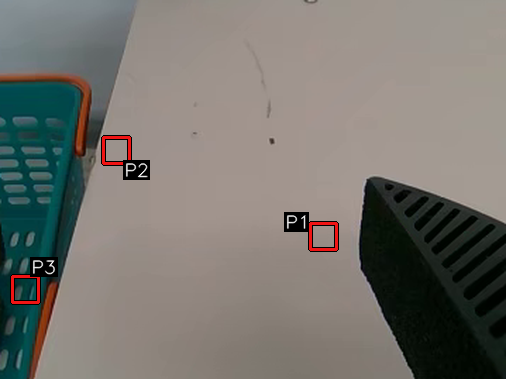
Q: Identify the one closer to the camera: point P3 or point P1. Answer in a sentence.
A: Measured from the camera, the closer of point P3 and point P1 is point P1.
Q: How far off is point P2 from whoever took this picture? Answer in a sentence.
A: Point P2 appears at a camera distance of 40.0 centimeters.
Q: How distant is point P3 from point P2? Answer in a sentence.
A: The estimated distance from point P3 to point P2 is 26.2 centimeters.
